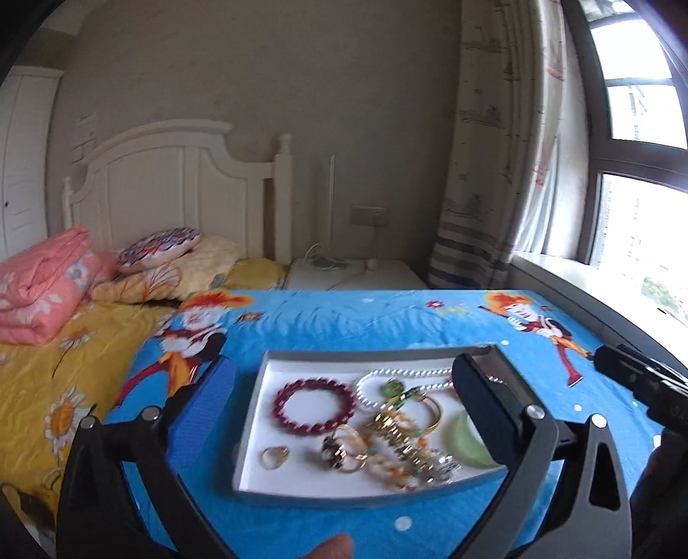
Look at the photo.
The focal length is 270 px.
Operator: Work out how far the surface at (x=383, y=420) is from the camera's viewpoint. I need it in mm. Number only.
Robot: 213
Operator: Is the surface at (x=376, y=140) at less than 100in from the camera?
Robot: Yes.
